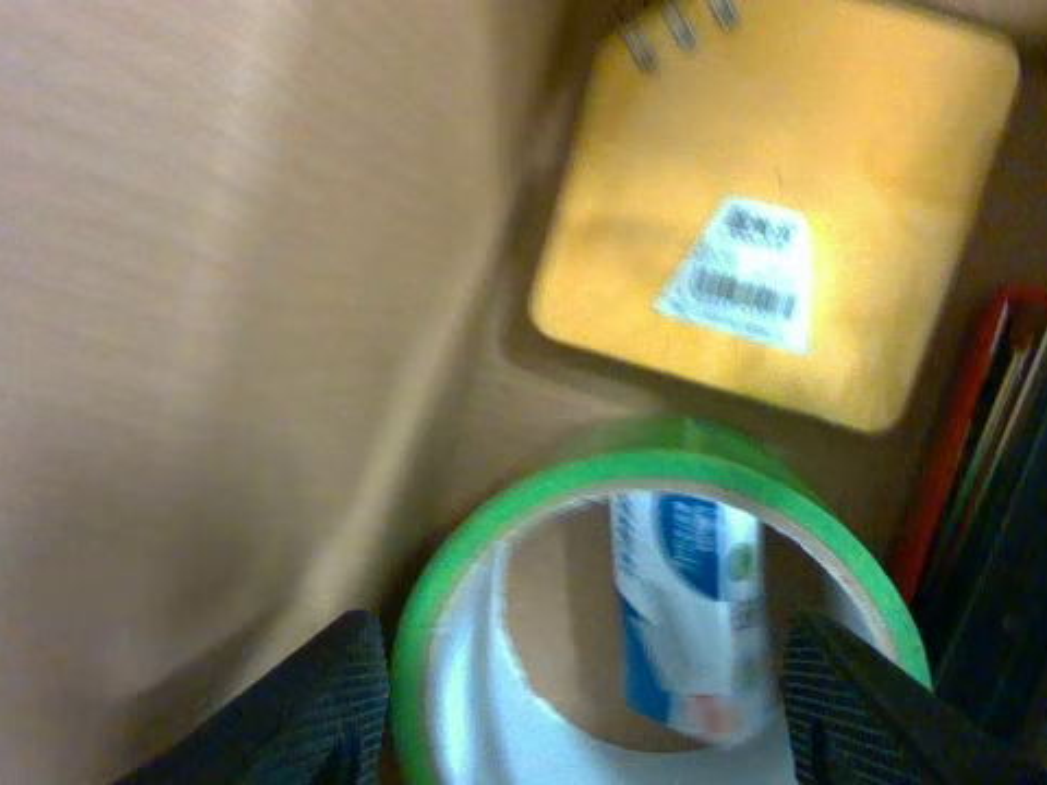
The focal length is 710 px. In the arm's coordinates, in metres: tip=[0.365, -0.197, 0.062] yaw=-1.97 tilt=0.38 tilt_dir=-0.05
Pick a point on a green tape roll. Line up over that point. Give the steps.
Green tape roll: pixel (662, 454)
Where the gripper would land: (620, 539)
Error right in the image: about 0.009 m
Error up in the image: about 0.022 m
Image right, in the arm's axes = (cos(yaw), sin(yaw)) = (cos(-1.97), sin(-1.97)) = (-0.389, -0.921)
Image up, in the arm's axes = (-sin(yaw), cos(yaw)) = (0.921, -0.389)
Move = error right * image right + error up * image up = 0.009 * (-0.389, -0.921) + 0.022 * (0.921, -0.389) = (0.017, -0.017) m
New position = tip + move = (0.365, -0.197) + (0.017, -0.017) = (0.382, -0.214) m
Length of the move = sqrt(0.017^2 + (-0.017)^2) = 0.024 m
Lined up before the move (within 0.02 m)? 0.024 >= 0.02, so no
